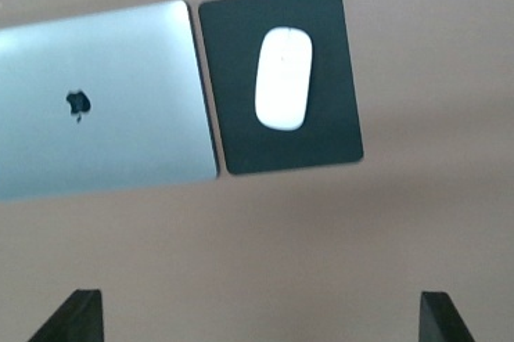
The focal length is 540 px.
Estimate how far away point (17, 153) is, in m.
0.665
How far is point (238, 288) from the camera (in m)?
0.667
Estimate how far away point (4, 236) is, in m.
0.697
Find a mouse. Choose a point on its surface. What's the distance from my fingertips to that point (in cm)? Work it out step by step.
Where the fingertips would meet: at (262, 304), depth ≈ 16.4 cm
Mouse: at (287, 53), depth ≈ 59.7 cm
Forward = object depth - fingertip depth = 59.7 - 16.4 = 43.3 cm
Right of the fingertips ≈ 0.0 cm
Down from the fingertips ≈ -11.6 cm
Straight-line distance = √(forward² + right² + down²) = √(43.3² + 0.0² + (-11.6)²) = 44.8 cm
